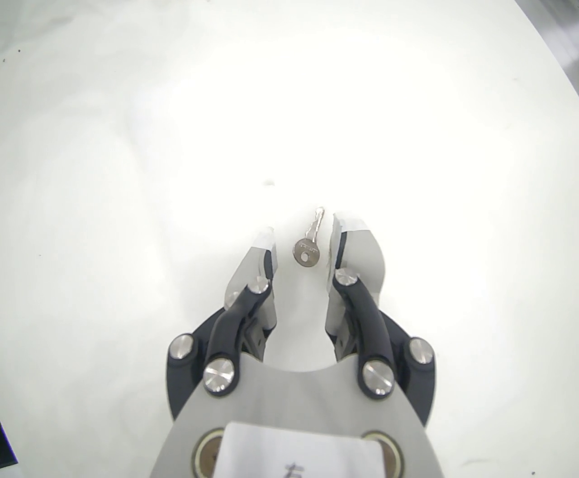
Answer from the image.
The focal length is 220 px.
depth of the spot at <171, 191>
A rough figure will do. 41 cm
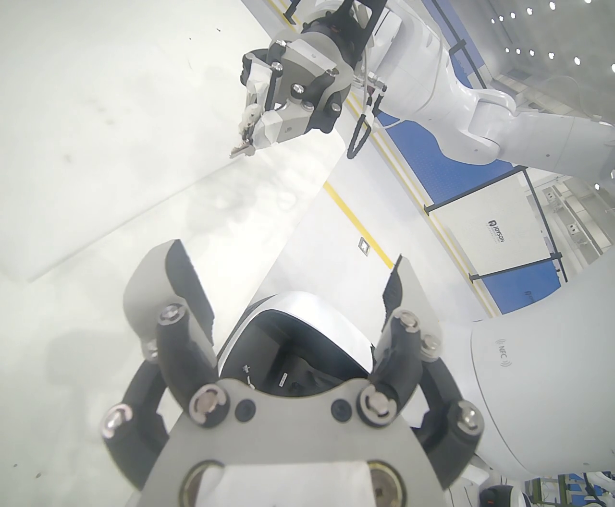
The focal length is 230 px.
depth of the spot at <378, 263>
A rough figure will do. 194 cm
